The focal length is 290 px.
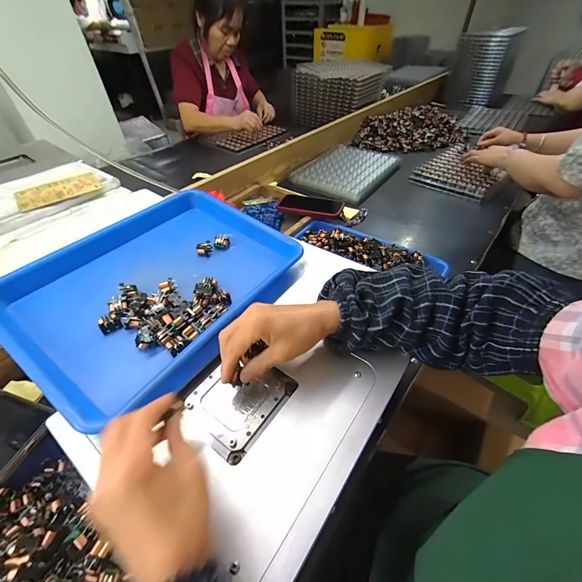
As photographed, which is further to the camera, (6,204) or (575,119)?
(575,119)

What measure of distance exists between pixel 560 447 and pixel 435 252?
1.719 feet

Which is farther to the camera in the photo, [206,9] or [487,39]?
[487,39]

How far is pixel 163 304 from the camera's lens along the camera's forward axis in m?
0.35

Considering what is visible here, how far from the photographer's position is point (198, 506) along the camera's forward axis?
0.18m

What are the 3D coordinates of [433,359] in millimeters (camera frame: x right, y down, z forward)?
(153, 74, 310)

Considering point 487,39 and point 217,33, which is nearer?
point 217,33

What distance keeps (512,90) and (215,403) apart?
2.40 meters

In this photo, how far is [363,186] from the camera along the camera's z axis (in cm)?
87.3

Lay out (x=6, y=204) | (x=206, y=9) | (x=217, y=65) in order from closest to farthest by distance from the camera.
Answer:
(x=6, y=204), (x=206, y=9), (x=217, y=65)

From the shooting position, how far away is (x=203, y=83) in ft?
3.99

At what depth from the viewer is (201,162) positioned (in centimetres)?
117.1

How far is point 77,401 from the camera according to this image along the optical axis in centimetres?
27.4

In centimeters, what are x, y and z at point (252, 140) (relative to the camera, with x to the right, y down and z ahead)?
(-16.6, -64.6, 124.7)

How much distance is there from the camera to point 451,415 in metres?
0.91

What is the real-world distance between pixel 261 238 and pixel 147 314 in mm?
204

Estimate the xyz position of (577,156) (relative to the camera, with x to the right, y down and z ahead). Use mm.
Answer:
(589, -276, 596)

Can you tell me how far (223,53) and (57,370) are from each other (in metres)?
1.40

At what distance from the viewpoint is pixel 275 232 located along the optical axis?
1.473 ft

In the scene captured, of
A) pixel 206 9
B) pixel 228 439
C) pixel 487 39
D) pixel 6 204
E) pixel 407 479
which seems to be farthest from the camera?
pixel 487 39

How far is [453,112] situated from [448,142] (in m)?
0.41

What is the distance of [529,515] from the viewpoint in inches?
6.86

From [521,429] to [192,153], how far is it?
1.47m
